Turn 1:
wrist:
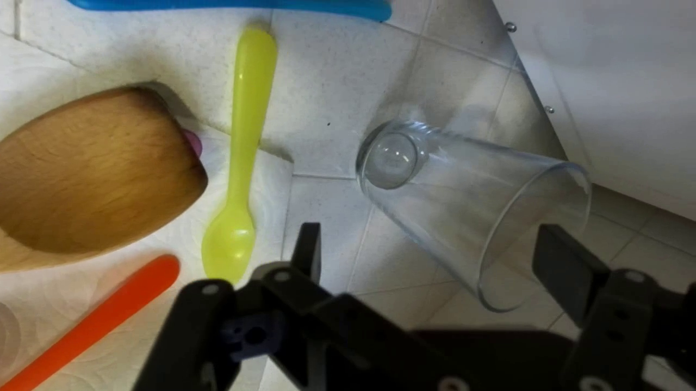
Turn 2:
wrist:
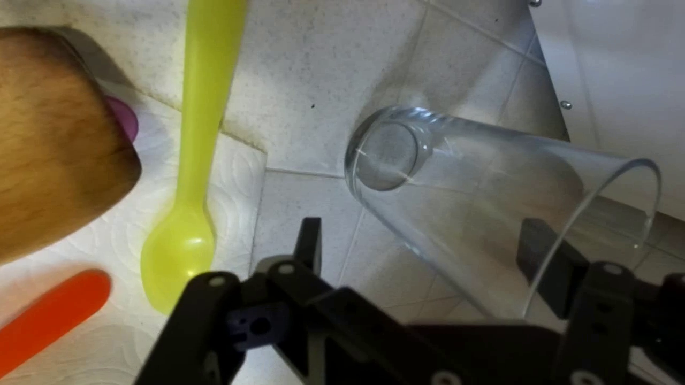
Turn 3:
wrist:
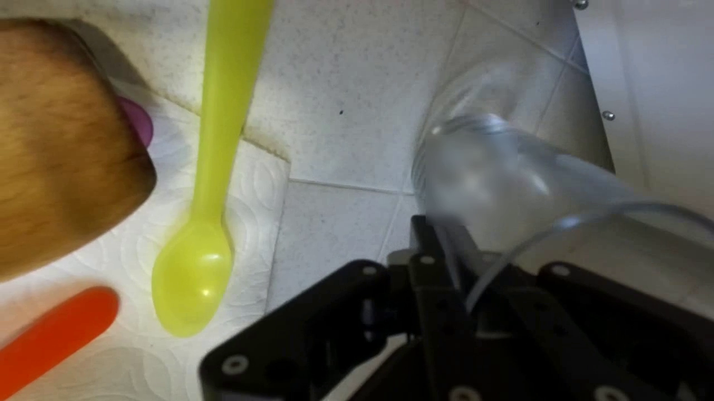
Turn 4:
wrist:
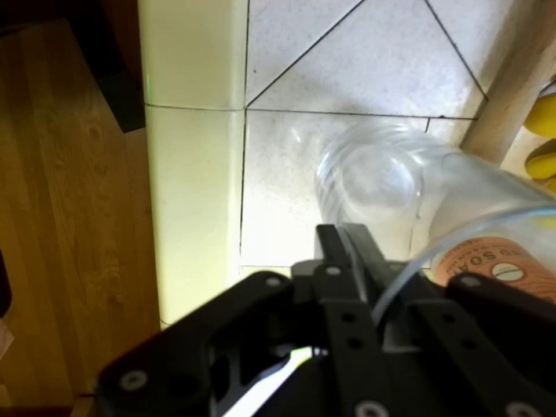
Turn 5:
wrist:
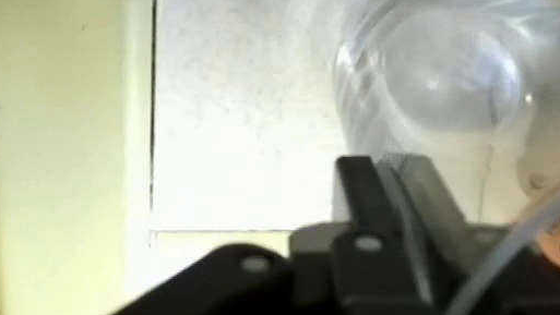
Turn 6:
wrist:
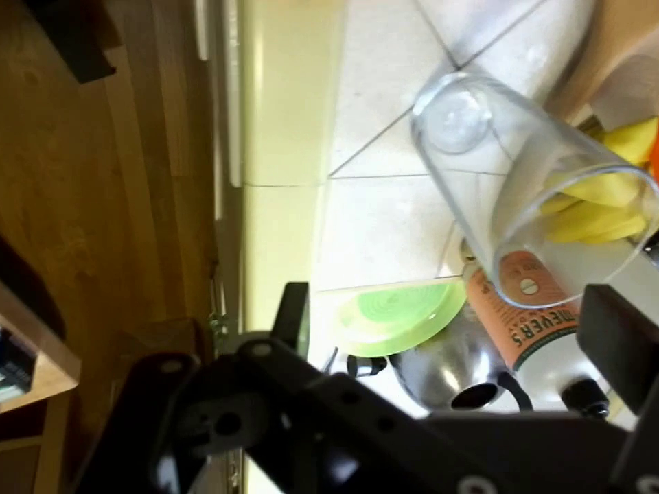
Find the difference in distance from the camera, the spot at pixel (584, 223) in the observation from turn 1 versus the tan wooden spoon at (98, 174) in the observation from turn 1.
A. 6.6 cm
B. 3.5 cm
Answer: B
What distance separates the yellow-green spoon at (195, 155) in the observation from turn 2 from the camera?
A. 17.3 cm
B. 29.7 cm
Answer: A
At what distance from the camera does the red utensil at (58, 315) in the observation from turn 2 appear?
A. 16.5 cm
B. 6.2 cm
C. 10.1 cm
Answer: A
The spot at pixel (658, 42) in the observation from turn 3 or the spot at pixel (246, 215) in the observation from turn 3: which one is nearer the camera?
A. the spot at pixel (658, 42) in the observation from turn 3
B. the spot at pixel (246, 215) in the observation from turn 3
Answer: B
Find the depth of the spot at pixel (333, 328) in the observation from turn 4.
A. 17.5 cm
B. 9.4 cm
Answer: B
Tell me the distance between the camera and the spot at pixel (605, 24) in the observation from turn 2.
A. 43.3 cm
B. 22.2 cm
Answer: B
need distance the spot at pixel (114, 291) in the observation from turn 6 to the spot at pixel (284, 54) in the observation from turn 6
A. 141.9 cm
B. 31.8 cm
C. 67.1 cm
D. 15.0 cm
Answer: A
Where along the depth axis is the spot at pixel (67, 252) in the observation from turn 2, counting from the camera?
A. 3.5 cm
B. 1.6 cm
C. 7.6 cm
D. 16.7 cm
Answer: D
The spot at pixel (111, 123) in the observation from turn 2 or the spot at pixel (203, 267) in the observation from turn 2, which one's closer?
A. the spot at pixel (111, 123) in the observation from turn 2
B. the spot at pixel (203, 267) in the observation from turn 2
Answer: A
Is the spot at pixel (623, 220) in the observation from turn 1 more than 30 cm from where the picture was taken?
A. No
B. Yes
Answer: B
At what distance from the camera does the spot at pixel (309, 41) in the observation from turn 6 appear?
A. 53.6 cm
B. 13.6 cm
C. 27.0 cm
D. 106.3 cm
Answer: C
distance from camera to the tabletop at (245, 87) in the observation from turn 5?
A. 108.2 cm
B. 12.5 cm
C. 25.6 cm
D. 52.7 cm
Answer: C
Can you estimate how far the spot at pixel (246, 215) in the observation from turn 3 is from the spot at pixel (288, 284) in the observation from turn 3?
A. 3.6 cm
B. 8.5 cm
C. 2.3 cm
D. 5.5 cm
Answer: D
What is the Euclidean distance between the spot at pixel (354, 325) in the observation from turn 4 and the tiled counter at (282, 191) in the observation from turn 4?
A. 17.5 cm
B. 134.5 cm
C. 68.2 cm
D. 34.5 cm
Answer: A
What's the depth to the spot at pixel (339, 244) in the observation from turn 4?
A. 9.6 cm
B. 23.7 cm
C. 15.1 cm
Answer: C
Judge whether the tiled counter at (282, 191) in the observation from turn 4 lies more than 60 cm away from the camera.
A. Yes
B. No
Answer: B
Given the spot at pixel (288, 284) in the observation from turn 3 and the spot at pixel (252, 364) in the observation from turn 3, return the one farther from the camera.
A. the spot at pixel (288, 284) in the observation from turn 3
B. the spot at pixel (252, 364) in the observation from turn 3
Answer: A
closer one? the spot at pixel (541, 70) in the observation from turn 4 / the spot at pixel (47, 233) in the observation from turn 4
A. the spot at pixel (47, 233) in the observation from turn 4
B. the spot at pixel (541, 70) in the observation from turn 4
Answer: B
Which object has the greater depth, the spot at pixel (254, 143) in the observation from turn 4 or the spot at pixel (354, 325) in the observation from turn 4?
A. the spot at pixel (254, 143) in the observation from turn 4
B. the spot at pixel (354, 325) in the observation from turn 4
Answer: A
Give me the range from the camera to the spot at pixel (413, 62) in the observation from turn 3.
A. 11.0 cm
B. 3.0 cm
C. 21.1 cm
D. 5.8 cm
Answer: C
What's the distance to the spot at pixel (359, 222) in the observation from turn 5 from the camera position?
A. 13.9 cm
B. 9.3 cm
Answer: A
